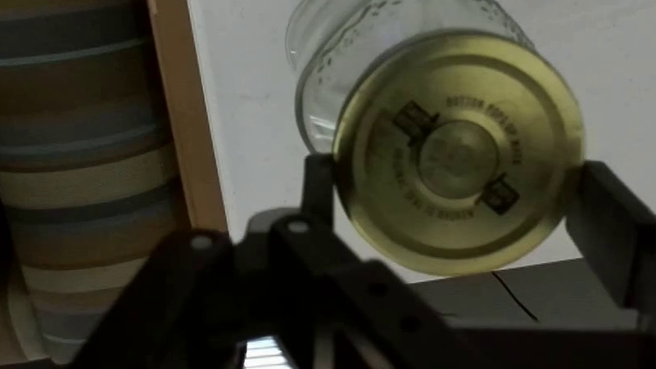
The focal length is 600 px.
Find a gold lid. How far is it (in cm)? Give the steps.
Location: (457, 146)
Endpoints: (417, 270), (495, 36)
Span in the image = √((495 − 417)² + (270 − 36)²) = 247 px
Physical span ≈ 6.5 cm
Depth = focal length × physical span ÷ span in the image = 600 × 6.5 ÷ 247 = 15.8 cm
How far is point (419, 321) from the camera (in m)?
0.087
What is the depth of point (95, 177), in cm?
38.3
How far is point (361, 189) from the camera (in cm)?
15.8
